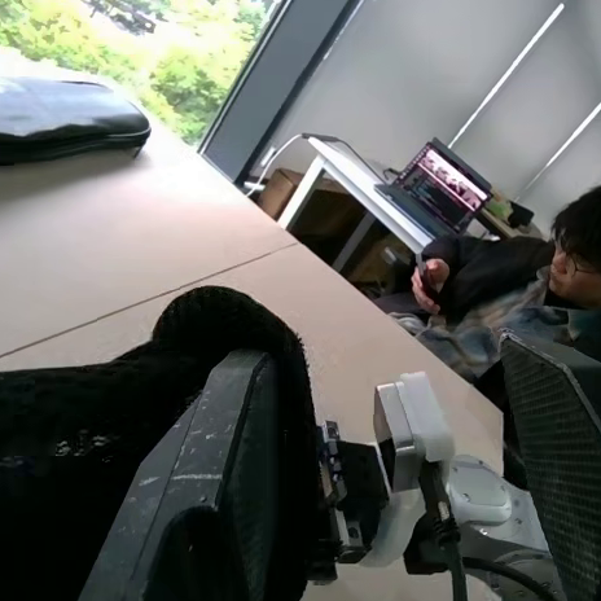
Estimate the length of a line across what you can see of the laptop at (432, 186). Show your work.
Real span ≈ 28.9 cm
Edge pixels: (408, 165), (471, 219)
Span in pixels = √((471 − 408)² + (219 − 165)²) = 83 px
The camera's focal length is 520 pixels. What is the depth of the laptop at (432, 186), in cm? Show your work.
Distance from the camera = focal length × real span / span in pixels = 520 × 28.9 / 83 = 181.1 cm
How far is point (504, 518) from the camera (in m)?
0.309
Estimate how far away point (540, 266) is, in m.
1.161
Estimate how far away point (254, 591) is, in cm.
7.1
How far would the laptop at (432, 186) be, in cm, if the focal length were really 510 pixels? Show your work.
Distance from the camera = focal length × real span / span in pixels = 510 × 28.9 / 83 = 177.6 cm
